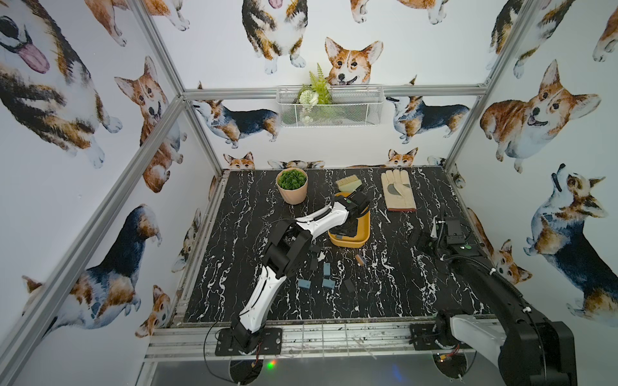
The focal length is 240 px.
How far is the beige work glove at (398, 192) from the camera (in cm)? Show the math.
Edge pixels: (385, 194), (411, 189)
Physical span ≈ 12.9 cm
Apparent span = sqrt((411 - 385)^2 + (194 - 189)^2) = 26 px
Depth = focal length * physical span / apparent span = 240 * 12.9 / 26 = 119.1 cm
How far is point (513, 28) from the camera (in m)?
0.800
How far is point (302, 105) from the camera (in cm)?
85.9
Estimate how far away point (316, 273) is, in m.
0.898
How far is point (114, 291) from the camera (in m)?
0.624
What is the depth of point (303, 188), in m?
1.013
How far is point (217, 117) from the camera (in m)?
1.038
